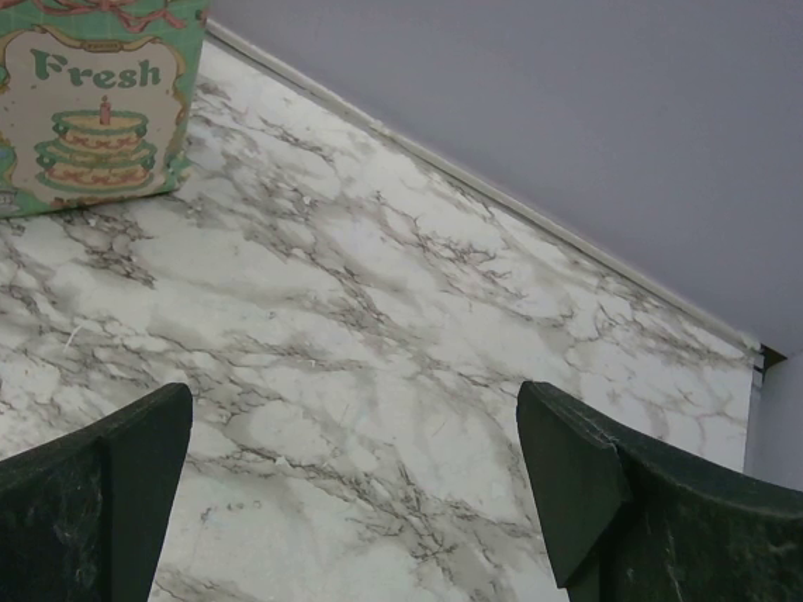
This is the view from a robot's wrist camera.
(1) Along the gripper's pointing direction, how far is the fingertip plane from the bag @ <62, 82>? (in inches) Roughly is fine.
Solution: around 12in
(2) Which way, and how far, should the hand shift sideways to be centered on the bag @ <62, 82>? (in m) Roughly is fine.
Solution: left 0.21m
